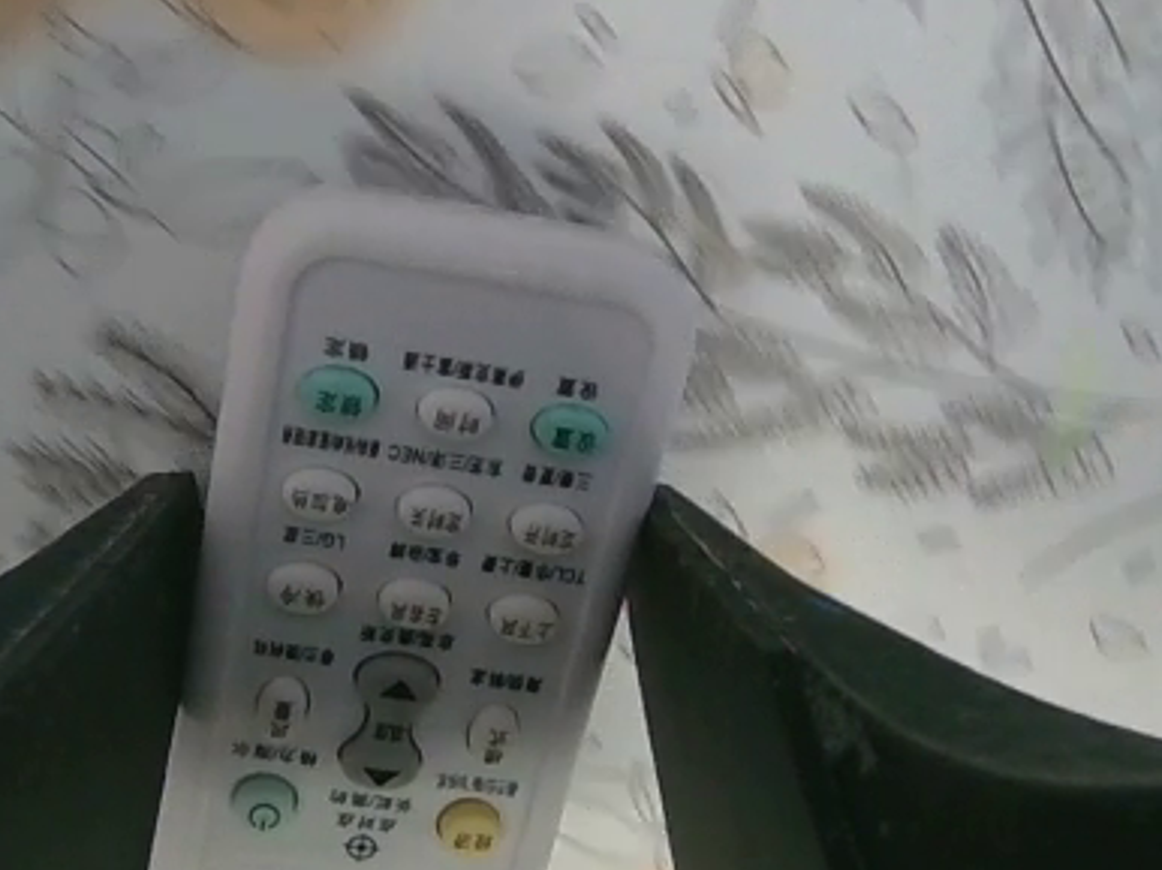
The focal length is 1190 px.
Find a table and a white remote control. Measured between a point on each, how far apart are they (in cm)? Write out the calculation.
Table: pixel (988, 82), depth ≈ 13.9 cm
White remote control: pixel (401, 835), depth ≈ 13.9 cm
Difference in the image plane ≈ 11.3 cm
Depth difference = 13.9 - 13.9 = 0.0 cm
Straight-line distance = sqrt(difference in the image plane^2 + depth difference^2) = sqrt(11.3^2 + 0.0^2) = 11.3 cm
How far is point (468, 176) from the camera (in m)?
0.140
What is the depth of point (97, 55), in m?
0.133
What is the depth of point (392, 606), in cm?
13.0
